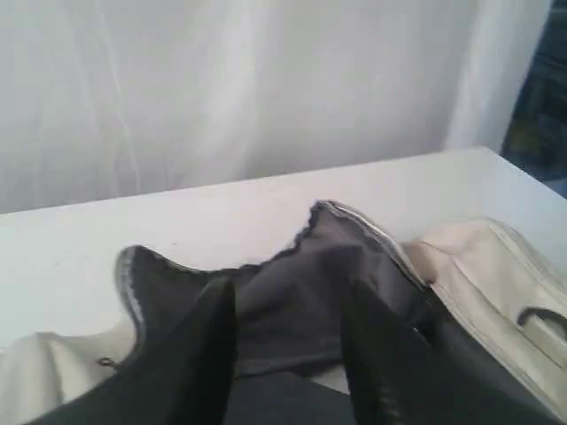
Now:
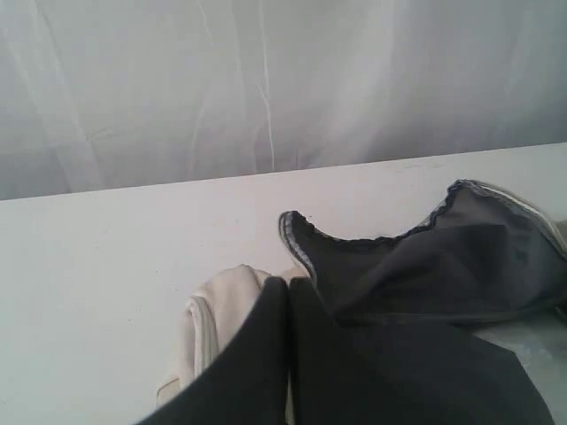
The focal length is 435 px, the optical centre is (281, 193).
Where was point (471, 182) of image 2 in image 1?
[329, 203]
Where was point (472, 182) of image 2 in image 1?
[330, 203]
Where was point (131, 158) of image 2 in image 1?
out of view
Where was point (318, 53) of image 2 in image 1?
[178, 66]
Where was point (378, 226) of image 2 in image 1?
[246, 249]
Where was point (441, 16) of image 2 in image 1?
[302, 34]
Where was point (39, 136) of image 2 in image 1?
out of view
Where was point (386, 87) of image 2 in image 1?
[254, 103]
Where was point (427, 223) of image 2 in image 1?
[292, 246]
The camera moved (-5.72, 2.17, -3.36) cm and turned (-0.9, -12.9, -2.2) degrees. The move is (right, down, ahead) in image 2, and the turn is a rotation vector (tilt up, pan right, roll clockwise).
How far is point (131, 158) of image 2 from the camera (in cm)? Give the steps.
Match in image 1: out of view, so can't triangulate
Estimated depth ~ 77.5 cm
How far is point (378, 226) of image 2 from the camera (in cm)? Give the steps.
Match in image 1: (246, 249)
Lens distortion: small
With the camera's turn undone = (246, 249) rotated by (0.9, 12.9, 2.2) degrees = (342, 243)
Shift in x = 342 - 378 = -36 px
Pixels from centre = 342 - 281 = 61 px
Depth = (focal length * move right - pixels from centre * move ahead) / shift = (435 * (-5.72) - 61 * (-3.36)) / (-36) = (-2488.2 - (-204.96)) / (-36) = -2283.24 / (-36) = 63.4 cm
